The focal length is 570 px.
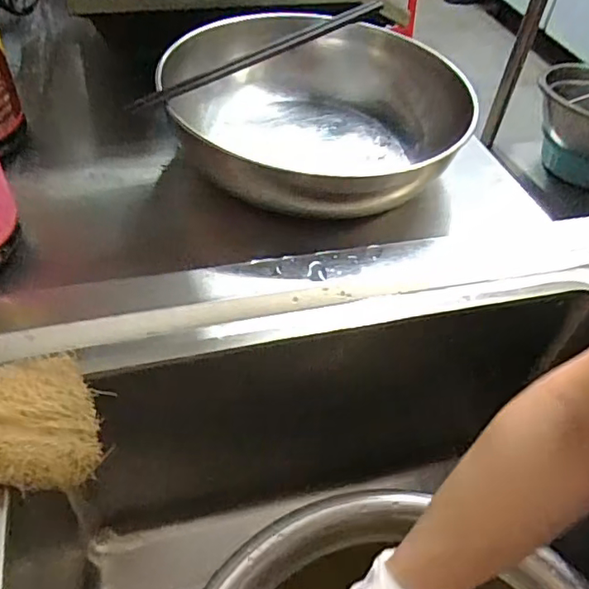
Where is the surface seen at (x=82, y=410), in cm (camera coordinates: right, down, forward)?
(-12.8, 7.0, 33.9)

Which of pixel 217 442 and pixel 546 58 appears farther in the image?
pixel 546 58

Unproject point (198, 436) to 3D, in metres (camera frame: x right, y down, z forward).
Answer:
(-0.097, 0.143, 0.573)

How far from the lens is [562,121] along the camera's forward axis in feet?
4.628

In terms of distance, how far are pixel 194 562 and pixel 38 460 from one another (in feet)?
0.965

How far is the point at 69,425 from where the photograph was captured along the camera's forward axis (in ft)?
1.083

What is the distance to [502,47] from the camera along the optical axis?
2.426m

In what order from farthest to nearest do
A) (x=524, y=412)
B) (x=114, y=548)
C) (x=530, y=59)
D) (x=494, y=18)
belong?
(x=494, y=18) > (x=530, y=59) > (x=114, y=548) > (x=524, y=412)

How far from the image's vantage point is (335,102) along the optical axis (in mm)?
642

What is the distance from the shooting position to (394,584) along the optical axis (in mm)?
380

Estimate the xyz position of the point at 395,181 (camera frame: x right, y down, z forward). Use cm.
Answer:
(8.4, -9.4, 47.3)

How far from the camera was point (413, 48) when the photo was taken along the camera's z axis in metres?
0.580

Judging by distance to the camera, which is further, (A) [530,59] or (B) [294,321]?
(A) [530,59]

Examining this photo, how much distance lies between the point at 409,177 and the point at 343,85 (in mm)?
206

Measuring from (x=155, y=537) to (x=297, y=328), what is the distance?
0.289 metres

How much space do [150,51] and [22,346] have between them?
0.438 m

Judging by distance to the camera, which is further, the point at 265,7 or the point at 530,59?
the point at 530,59

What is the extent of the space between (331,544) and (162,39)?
567mm

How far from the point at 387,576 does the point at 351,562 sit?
0.160m

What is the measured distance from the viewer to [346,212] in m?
0.497

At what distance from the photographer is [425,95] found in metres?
0.550

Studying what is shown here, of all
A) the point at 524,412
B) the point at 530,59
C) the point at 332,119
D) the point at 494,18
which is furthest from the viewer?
the point at 494,18

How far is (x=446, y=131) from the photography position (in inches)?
21.85
